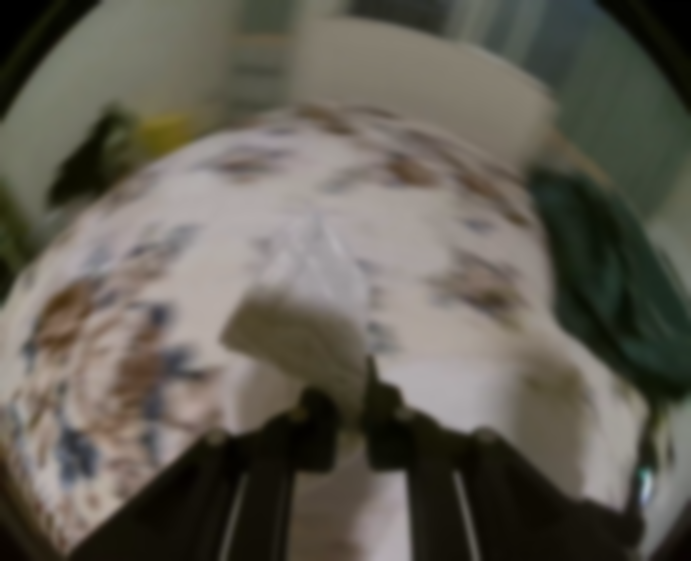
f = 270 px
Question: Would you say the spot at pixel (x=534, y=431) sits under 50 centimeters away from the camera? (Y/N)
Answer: Y

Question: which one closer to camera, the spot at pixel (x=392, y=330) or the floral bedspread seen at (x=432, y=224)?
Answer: Of the spot at pixel (x=392, y=330) and the floral bedspread seen at (x=432, y=224), the one in front from the camera's view is the spot at pixel (x=392, y=330).

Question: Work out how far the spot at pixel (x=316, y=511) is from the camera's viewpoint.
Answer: In camera coordinates, the spot at pixel (x=316, y=511) has a depth of 19.4 centimeters.

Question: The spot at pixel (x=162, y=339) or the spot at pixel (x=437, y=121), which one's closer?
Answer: Of the spot at pixel (x=437, y=121) and the spot at pixel (x=162, y=339), the shallower in depth is the spot at pixel (x=162, y=339).

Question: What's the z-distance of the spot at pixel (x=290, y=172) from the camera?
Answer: Measured from the camera, the spot at pixel (x=290, y=172) is 51.3 centimeters away.

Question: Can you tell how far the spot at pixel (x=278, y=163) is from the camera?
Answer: The distance from the camera to the spot at pixel (x=278, y=163) is 53.0 centimeters.

